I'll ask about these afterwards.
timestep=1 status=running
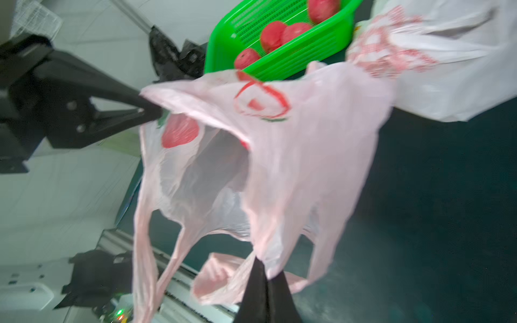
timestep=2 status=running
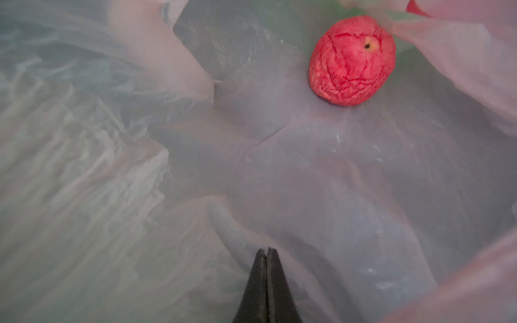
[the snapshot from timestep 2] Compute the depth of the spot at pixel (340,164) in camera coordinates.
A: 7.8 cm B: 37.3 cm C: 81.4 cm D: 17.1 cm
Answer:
D
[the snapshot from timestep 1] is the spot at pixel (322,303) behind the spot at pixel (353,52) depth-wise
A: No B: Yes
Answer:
A
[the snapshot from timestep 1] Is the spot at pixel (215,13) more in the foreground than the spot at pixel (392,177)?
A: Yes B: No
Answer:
B
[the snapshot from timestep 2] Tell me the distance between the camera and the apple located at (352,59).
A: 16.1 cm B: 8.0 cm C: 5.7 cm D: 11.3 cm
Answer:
A
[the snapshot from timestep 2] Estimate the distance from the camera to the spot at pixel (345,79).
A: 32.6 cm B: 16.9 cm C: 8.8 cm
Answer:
B
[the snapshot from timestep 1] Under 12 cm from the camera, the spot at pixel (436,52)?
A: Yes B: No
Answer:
B
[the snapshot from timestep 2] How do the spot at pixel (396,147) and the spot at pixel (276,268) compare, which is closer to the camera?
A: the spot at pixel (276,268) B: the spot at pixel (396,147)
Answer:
A
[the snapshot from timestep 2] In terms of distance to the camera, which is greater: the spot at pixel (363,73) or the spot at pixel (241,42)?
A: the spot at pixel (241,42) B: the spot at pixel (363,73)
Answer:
A
